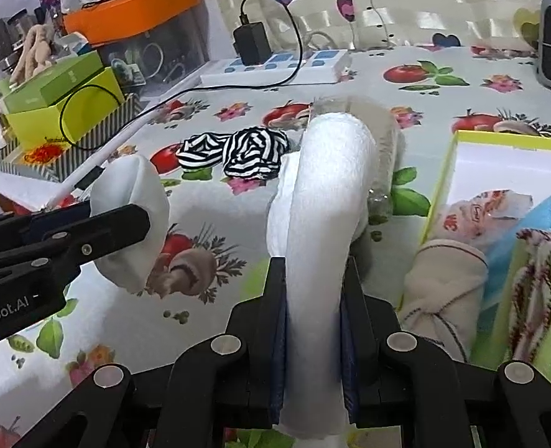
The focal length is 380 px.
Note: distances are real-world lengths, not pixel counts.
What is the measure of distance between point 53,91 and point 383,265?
0.595 meters

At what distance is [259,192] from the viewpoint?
0.382 metres

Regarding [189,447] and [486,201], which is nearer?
[189,447]

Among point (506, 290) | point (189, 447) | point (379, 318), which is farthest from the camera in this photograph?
point (506, 290)

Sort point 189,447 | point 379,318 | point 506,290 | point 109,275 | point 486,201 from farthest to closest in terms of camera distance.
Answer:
1. point 486,201
2. point 109,275
3. point 506,290
4. point 379,318
5. point 189,447

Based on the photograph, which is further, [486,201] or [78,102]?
[78,102]

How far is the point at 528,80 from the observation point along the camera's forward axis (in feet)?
1.332

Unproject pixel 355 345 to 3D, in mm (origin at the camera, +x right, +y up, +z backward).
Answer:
(18, -28, -84)

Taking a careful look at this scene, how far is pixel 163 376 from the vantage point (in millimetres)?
80

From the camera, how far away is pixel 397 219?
30.6 cm

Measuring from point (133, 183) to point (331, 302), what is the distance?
0.125m

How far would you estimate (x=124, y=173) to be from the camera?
18.1 cm

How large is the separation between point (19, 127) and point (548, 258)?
2.851ft

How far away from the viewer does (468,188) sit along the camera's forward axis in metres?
0.300

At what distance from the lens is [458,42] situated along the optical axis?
51.5cm

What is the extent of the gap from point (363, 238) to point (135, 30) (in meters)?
0.563

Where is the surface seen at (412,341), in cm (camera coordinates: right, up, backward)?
(3.1, -2.8, -8.1)

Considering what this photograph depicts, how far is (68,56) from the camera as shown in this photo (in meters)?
0.671

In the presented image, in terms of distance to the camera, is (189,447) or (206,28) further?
(206,28)

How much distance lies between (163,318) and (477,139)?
1.027ft

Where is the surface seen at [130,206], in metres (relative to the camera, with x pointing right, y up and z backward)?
(-0.070, 0.007, -0.176)

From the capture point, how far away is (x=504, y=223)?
8.21 inches

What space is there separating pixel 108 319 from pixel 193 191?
0.563 ft
